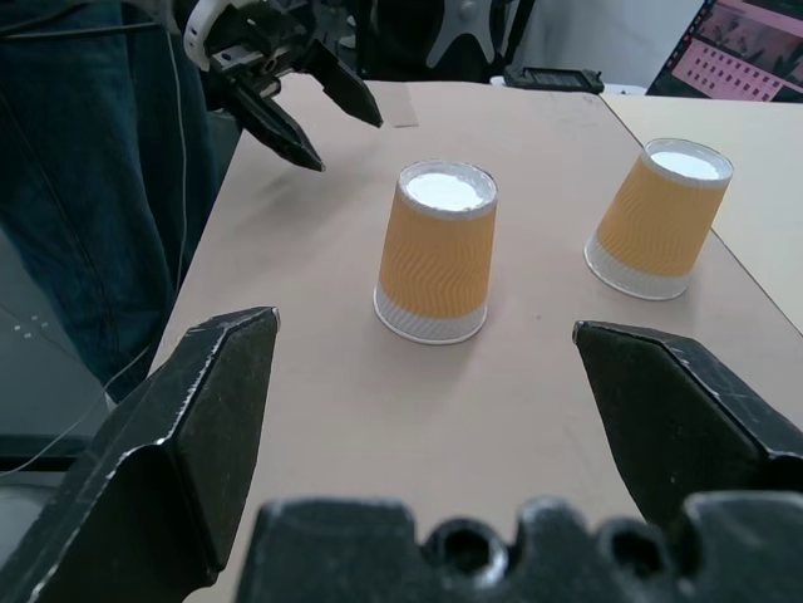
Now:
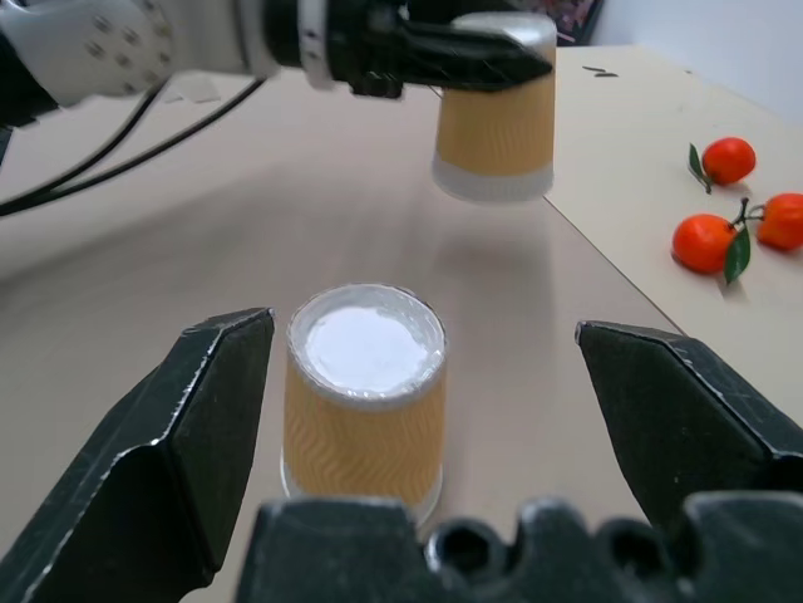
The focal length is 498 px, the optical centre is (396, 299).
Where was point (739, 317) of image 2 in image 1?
out of view
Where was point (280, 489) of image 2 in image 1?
hidden
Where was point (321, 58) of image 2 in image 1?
moved
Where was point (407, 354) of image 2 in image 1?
hidden
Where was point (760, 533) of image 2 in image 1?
on the gripper
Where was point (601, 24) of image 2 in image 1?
out of view
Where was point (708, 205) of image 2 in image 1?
out of view
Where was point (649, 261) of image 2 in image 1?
out of view
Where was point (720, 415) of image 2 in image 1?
on the gripper
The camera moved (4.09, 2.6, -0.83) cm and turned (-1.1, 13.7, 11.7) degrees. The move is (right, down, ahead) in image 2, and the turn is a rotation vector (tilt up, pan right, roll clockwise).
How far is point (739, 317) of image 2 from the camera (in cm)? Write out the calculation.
Same point in image 1: out of view, so can't triangulate
Depth: about 32.4 cm
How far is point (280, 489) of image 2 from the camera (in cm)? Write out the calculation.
Same point in image 1: hidden, so can't triangulate
Depth: about 20.9 cm
